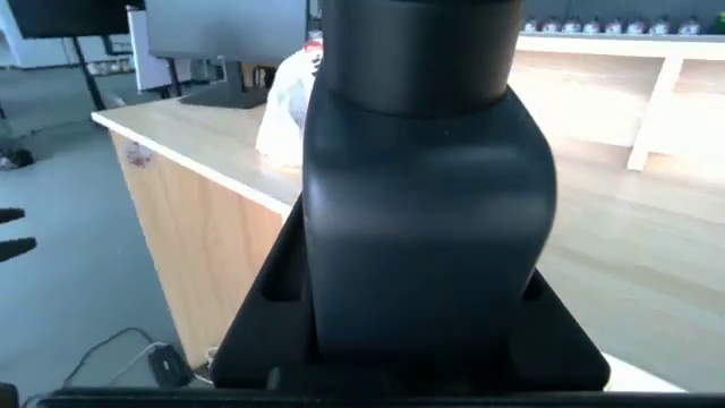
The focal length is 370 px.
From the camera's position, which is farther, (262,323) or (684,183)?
(684,183)

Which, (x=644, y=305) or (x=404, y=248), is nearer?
(x=404, y=248)

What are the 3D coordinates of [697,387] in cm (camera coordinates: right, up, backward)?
(23.4, -12.6, -25.8)

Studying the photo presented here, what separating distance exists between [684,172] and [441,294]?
2.122 ft

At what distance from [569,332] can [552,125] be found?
28.42 inches

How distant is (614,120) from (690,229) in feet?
0.92

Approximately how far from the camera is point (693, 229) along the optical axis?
16.21 inches

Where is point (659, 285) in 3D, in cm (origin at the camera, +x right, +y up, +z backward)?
(27.6, -7.4, -34.1)

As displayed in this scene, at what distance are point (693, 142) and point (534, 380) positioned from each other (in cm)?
68.5

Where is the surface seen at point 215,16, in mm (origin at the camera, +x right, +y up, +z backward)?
(-384, 500, -980)

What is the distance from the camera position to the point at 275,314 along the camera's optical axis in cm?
7.6

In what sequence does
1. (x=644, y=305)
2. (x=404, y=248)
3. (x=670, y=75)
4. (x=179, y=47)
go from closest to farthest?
(x=404, y=248)
(x=644, y=305)
(x=670, y=75)
(x=179, y=47)

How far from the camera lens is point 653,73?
564 millimetres

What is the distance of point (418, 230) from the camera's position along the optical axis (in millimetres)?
54

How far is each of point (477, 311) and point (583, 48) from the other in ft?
2.04

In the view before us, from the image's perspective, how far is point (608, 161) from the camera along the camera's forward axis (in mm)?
572

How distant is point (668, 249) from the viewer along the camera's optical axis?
0.38 meters

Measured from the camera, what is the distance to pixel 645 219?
433 mm

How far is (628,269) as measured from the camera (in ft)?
1.18

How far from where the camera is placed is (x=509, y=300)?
0.210ft

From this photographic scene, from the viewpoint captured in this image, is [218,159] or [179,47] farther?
[179,47]

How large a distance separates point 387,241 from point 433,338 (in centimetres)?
2.6

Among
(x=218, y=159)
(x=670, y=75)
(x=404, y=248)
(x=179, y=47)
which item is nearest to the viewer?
(x=404, y=248)
